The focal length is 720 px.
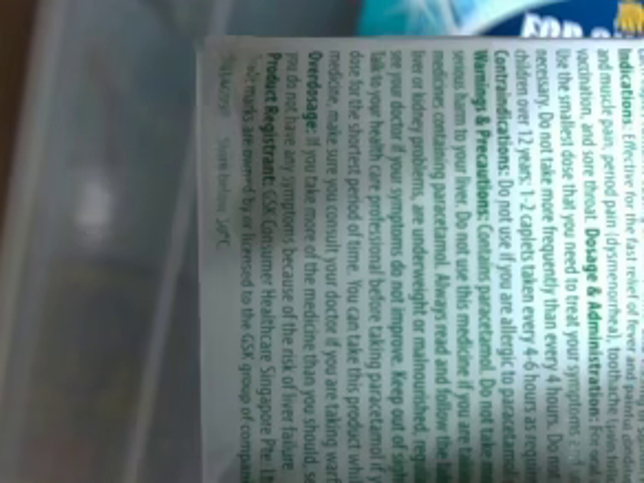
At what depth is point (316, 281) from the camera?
76 mm

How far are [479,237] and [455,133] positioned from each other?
1.1 cm

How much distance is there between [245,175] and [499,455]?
0.040m

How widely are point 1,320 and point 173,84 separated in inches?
3.53

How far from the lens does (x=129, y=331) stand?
216mm

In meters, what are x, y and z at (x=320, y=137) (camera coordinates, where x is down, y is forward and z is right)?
(-0.011, 0.078, 0.000)

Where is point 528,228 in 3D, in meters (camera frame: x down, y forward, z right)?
(-0.001, 0.074, 0.022)

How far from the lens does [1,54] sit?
0.755ft

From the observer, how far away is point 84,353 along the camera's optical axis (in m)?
0.221

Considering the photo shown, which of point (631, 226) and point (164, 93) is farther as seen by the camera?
point (164, 93)

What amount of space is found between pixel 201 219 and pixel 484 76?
3.4cm

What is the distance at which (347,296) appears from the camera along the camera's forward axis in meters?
0.075

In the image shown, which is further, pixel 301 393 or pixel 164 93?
pixel 164 93

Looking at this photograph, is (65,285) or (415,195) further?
(65,285)

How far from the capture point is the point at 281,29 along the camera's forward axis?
20.0 centimetres

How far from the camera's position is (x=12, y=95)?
0.229 metres

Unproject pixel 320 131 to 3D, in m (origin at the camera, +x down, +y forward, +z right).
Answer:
(-0.012, 0.078, 0.000)

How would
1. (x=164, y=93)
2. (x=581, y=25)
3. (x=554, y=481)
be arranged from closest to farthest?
(x=554, y=481) → (x=581, y=25) → (x=164, y=93)

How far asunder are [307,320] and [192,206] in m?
0.138

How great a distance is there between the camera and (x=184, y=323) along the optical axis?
0.210 m

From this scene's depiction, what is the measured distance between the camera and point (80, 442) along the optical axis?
0.726 ft

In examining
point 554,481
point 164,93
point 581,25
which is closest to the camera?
point 554,481
